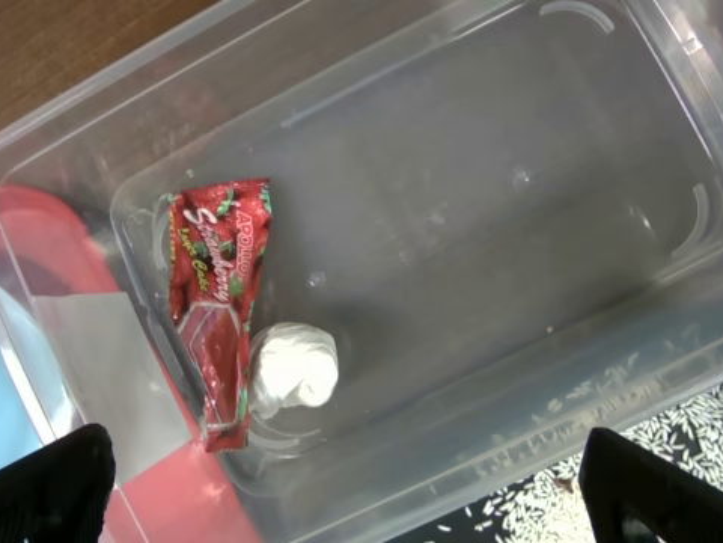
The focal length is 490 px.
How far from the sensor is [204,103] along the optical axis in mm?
223

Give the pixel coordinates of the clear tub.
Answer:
[577,225]

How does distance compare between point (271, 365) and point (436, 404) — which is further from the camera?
point (436, 404)

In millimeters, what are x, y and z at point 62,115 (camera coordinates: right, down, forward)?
(-110, -57, 175)

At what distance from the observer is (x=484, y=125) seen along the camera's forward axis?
26.4 centimetres

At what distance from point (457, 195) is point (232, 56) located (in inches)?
5.21

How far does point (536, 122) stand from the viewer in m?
0.263

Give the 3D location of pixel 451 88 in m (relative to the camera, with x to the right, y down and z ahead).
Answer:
(0.048, -0.099, 0.265)

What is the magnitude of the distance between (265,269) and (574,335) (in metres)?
0.167

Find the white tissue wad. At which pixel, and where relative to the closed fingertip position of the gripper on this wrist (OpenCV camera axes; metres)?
(292,367), offset (-0.029, 0.010, 0.133)

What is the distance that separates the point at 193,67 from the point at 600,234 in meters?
0.212

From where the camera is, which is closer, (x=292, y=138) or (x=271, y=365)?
(x=271, y=365)

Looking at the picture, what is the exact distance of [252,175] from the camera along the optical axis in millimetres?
270

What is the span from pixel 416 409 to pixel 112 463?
18.7cm

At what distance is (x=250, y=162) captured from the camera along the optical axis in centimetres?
27.0

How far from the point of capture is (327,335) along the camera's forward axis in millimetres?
241

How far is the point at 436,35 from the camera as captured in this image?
0.264 meters

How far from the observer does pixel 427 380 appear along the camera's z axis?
262mm

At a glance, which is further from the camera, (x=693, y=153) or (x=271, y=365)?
(x=693, y=153)

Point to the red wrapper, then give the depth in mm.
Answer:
(219, 299), 244 mm
